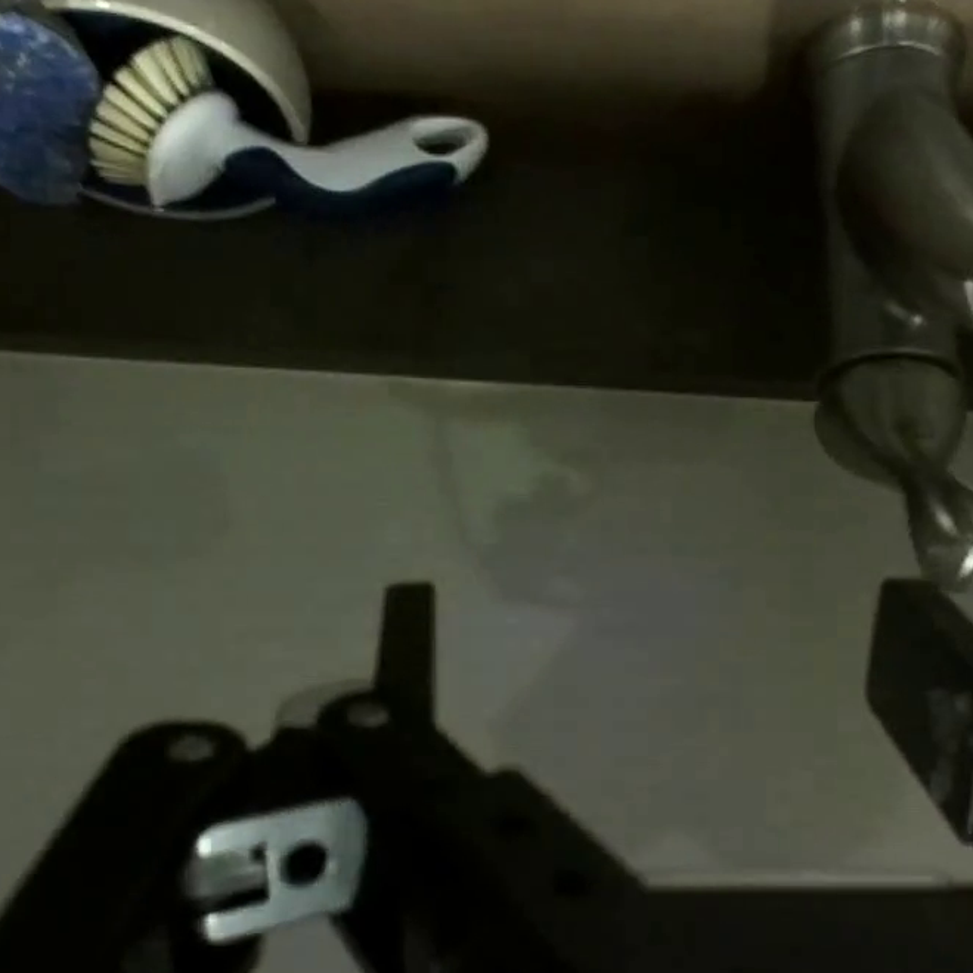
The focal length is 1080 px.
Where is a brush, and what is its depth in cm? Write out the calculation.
Location: (173, 142)
Edge pixels: (100, 101), (427, 196)
Span in pixels = sqrt((427 - 100)^2 + (196 - 101)^2) = 341 px
Physical span ≈ 12.8 cm
Distance = focal length * physical span / span in pixels = 1080 * 12.8 / 341 = 40.5 cm
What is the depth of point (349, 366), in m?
0.49
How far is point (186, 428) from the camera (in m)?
0.49
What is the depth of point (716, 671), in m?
0.46
